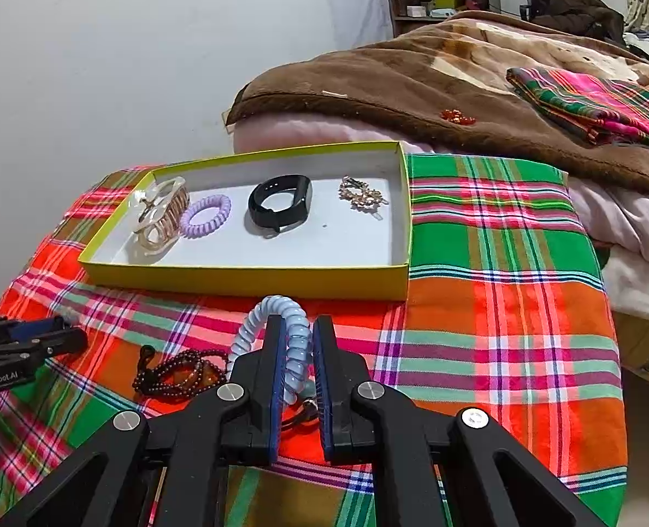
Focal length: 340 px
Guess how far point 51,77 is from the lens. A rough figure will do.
580 millimeters
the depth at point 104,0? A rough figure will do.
590 millimeters
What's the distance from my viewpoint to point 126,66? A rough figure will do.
759 millimeters
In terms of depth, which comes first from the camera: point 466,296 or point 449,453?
Point 449,453
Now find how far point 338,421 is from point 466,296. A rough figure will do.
150 millimeters
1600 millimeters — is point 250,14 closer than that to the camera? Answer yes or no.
Yes
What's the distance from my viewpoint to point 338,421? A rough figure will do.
76 millimeters
